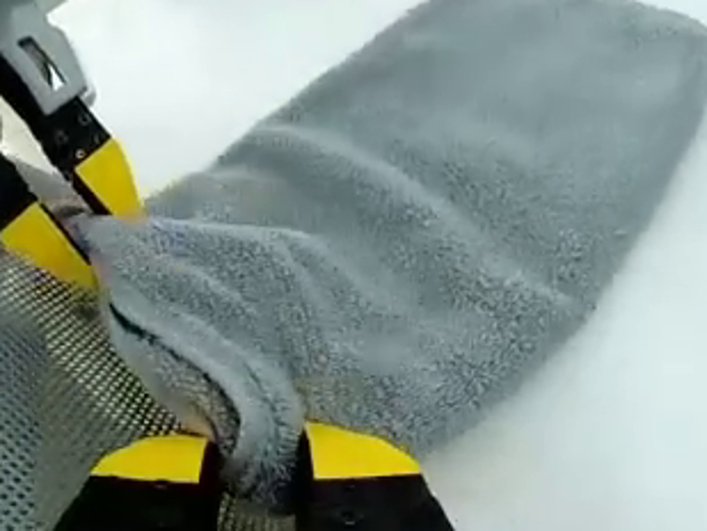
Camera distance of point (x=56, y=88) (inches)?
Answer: 5.9 in
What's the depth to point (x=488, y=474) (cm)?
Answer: 16.2 cm
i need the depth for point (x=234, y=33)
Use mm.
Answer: 352 mm
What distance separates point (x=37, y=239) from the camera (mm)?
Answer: 149 mm
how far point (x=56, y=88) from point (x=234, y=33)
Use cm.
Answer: 23.7 cm
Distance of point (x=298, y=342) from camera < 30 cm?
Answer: yes
